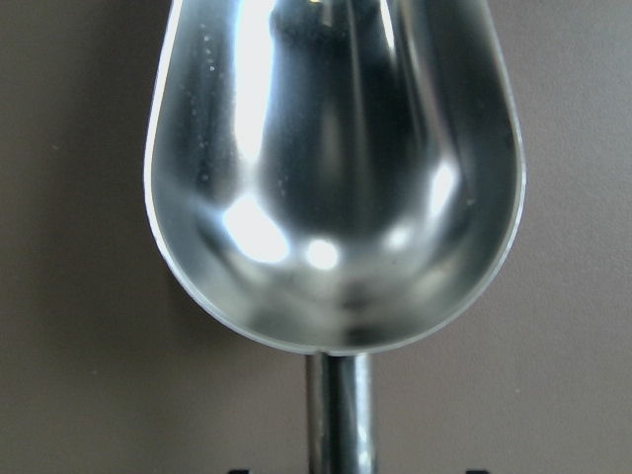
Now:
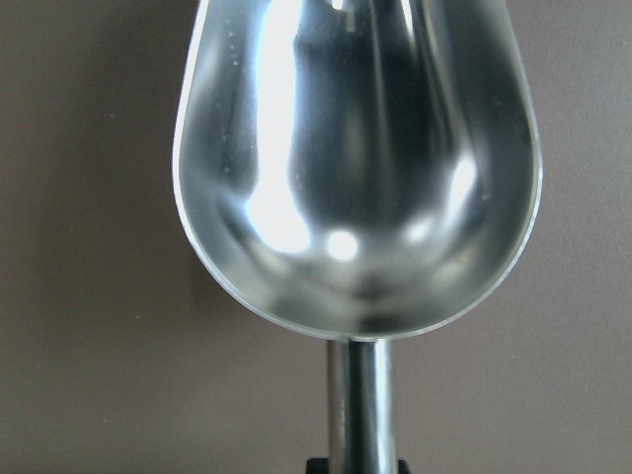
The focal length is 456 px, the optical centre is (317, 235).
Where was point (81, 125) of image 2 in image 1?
[25, 158]
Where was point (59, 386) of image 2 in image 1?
[13, 450]
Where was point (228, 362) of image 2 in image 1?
[202, 414]
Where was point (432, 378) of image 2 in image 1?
[429, 419]
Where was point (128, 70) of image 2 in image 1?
[76, 95]
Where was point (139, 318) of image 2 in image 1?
[100, 370]
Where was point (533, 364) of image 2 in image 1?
[539, 398]
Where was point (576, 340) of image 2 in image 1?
[584, 368]
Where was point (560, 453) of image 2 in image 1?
out of view
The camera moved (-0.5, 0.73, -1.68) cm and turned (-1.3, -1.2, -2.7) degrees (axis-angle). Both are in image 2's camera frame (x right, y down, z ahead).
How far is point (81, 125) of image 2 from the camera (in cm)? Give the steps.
In image 1: (25, 158)
Lens distortion: small
With the camera's turn undone = (25, 158) rotated by (1.3, 1.2, 2.7) degrees = (41, 135)
Shift in x = 41 − 81 = -40 px
Pixels from centre = 41 − 317 = -276 px
Depth = (focal length × move right − pixels from centre × move ahead) / shift = (456 × (-0.5) − (-276) × (-1.68)) / (-40) = (-228 − 463.68) / (-40) = -691.68 / (-40) = 17.3 cm
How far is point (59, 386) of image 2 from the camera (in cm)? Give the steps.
In image 1: (13, 450)
Lens distortion: small
With the camera's turn undone = (13, 450) rotated by (1.3, 1.2, 2.7) degrees = (20, 421)
Shift in x = 20 − 59 = -39 px
Pixels from centre = 20 − 317 = -297 px
Depth = (focal length × move right − pixels from centre × move ahead) / shift = (456 × (-0.5) − (-297) × (-1.68)) / (-39) = (-228 − 498.96) / (-39) = -726.96 / (-39) = 18.6 cm
